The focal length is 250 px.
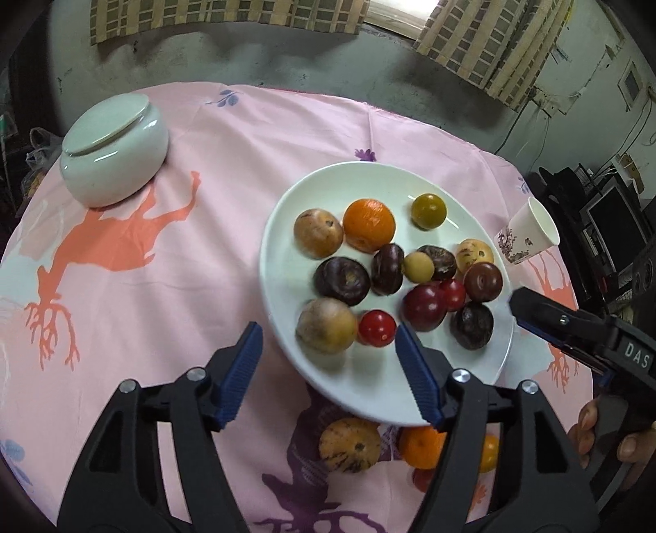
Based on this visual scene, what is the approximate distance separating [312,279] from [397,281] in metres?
0.07

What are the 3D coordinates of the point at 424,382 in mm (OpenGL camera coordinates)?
(34, -43, -77)

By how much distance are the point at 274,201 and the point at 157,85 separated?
0.87 m

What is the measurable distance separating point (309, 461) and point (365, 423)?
0.173 feet

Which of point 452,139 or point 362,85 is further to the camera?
point 362,85

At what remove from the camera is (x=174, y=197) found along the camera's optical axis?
21.0 cm

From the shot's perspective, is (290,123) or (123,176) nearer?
(123,176)

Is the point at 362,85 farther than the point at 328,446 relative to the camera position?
Yes

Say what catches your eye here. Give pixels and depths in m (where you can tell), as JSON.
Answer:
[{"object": "small tan fruit", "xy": [418, 266], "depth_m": 0.196}, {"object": "paper cup", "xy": [529, 233], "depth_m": 0.232}, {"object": "small red tomato", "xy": [377, 328], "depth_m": 0.169}, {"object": "white plate", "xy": [283, 213], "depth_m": 0.200}, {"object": "lidded white jar", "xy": [112, 151]}]

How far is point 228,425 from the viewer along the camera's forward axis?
0.14m

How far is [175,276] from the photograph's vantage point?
17.5cm

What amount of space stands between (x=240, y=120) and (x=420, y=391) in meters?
0.34

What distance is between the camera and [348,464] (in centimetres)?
11.7

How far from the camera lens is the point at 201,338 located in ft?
0.53

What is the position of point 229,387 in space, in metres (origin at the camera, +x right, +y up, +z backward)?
(-0.033, -0.042, -0.072)

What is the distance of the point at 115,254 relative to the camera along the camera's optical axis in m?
0.17

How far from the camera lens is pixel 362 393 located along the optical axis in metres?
0.16

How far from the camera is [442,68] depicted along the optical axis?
610 mm
